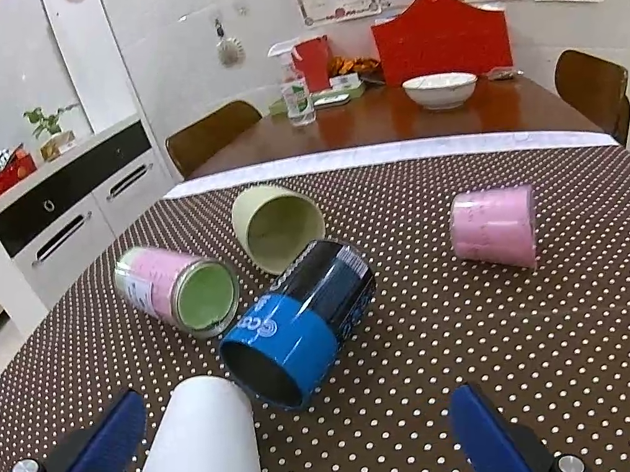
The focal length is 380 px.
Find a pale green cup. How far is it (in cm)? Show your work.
Location: (277, 226)
Edges: (243, 248), (305, 195)
Size in the image = sqrt((305 - 243)^2 + (248 - 195)^2) = 82 px
Actual size: about 7.8 cm
Distance from the camera = focal length * actual size / size in the image = 380 * 7.8 / 82 = 36.1 cm
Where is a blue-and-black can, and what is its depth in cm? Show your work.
Location: (303, 318)
Edges: (261, 296), (341, 345)
Size in the image = sqrt((341 - 261)^2 + (345 - 296)^2) = 94 px
Actual size: about 6.1 cm
Distance from the camera = focal length * actual size / size in the image = 380 * 6.1 / 94 = 24.7 cm
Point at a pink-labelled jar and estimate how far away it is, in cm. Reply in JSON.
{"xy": [178, 290], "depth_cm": 30.3}
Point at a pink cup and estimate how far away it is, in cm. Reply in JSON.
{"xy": [495, 230], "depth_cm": 26.6}
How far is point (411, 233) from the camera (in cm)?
37.6
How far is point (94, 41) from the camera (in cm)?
133.0
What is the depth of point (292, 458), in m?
0.218
